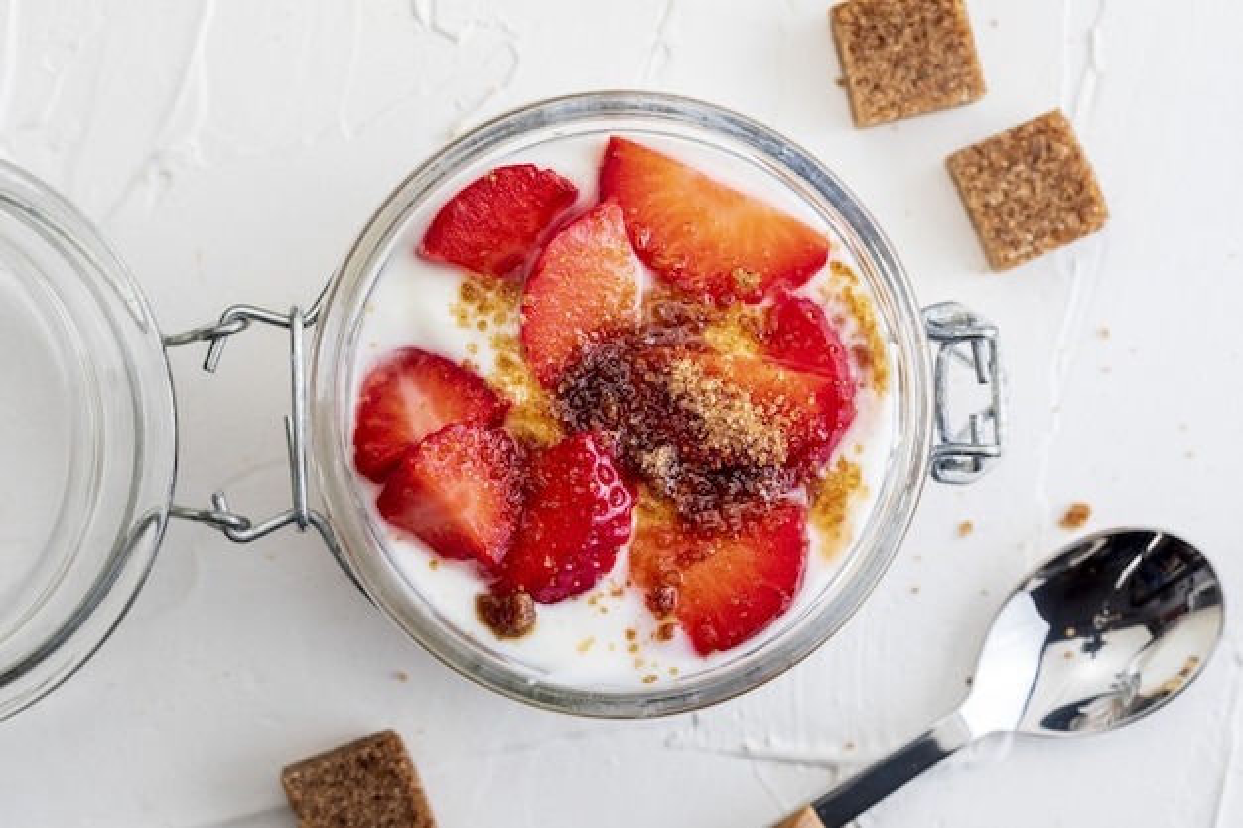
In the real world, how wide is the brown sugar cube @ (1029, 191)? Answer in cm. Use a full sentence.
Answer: For the brown sugar cube @ (1029, 191), the width is 2.2 centimetres.
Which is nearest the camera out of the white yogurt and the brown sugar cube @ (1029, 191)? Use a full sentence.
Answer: Of the two, the white yogurt and the brown sugar cube @ (1029, 191), the one nearest the camera is the white yogurt.
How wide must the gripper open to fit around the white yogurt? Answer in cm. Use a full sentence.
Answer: The white yogurt measures 7.7 centimetres across.
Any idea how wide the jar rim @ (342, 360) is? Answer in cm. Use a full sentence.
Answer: The jar rim @ (342, 360) has a width of 9.1 centimetres.
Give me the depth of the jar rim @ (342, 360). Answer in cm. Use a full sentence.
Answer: In this image, the depth of the jar rim @ (342, 360) is roughly 32.7 centimetres.
